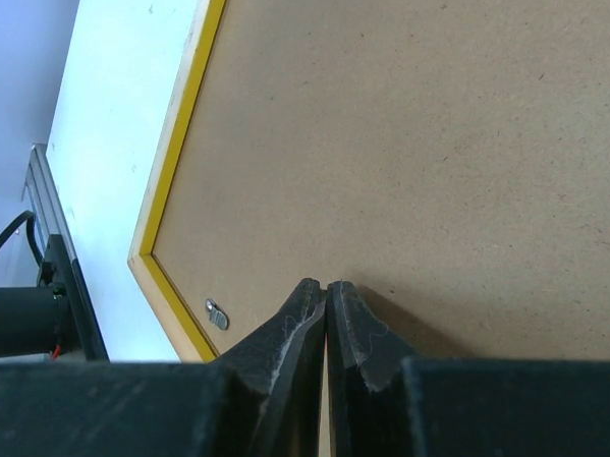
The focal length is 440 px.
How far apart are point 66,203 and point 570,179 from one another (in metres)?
0.50

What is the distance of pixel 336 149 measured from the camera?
0.17m

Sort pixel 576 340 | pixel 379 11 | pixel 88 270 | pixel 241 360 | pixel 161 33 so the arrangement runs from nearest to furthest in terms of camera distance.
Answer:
pixel 241 360
pixel 576 340
pixel 379 11
pixel 161 33
pixel 88 270

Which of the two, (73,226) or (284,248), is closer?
(284,248)

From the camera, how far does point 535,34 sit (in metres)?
0.11

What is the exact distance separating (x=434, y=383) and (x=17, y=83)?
664 millimetres

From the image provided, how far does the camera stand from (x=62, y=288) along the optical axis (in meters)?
0.43

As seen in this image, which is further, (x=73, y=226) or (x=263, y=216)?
(x=73, y=226)

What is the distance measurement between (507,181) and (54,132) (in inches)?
23.43

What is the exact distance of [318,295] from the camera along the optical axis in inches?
5.19

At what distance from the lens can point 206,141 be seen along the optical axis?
0.787 feet

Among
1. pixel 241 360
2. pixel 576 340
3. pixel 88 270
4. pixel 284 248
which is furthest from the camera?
pixel 88 270

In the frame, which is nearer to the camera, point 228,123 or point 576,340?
point 576,340

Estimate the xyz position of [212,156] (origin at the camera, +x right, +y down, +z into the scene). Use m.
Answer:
(-0.048, -0.037, 0.234)

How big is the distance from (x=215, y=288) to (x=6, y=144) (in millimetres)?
523

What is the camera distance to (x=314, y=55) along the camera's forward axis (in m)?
0.18

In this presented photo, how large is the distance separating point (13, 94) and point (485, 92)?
615 mm

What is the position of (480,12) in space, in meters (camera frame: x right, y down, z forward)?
(0.051, -0.063, 0.125)

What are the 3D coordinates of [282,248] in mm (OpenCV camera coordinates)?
(-9, 9, 185)

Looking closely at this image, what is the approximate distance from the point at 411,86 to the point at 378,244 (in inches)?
2.09

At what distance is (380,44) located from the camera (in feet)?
0.50

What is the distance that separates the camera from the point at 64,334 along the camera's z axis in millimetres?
414

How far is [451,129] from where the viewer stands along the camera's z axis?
0.13m
